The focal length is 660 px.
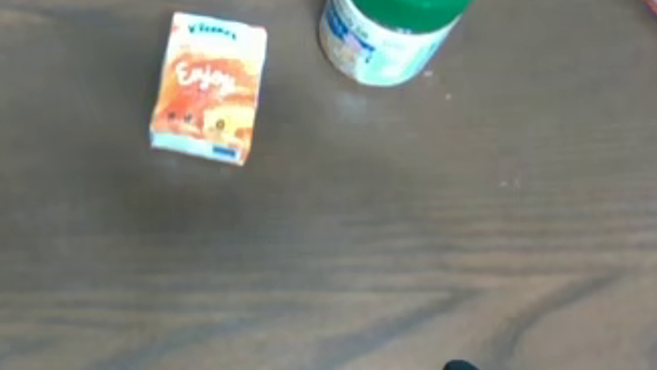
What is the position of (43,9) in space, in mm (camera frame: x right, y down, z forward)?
(-166, -103, 358)

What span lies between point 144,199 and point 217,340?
82 mm

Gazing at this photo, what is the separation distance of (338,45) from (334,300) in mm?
136

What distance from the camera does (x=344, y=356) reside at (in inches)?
13.08

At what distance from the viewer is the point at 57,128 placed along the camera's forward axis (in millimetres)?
337

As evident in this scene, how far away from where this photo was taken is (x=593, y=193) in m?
0.40

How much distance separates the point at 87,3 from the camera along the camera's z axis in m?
0.37

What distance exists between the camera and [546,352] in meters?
0.36

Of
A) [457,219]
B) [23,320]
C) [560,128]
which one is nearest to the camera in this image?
[23,320]

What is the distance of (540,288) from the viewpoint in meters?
0.37

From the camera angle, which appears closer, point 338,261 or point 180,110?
point 180,110

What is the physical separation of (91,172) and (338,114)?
0.14m

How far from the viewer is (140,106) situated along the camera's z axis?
352 millimetres

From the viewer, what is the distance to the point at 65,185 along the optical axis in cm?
32.7

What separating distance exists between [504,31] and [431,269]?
16.2 centimetres

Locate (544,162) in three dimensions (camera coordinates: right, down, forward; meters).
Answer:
(0.119, -0.013, 0.396)

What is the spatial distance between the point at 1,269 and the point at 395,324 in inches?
7.87

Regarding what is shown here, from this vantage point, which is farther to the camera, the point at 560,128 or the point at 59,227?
the point at 560,128

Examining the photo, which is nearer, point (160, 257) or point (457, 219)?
point (160, 257)

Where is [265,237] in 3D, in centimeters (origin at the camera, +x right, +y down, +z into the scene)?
(-3.4, 2.7, 34.4)

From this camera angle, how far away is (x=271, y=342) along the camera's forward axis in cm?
32.6

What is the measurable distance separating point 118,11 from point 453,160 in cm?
21.1

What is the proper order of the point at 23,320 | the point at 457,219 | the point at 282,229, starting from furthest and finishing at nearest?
the point at 457,219, the point at 282,229, the point at 23,320
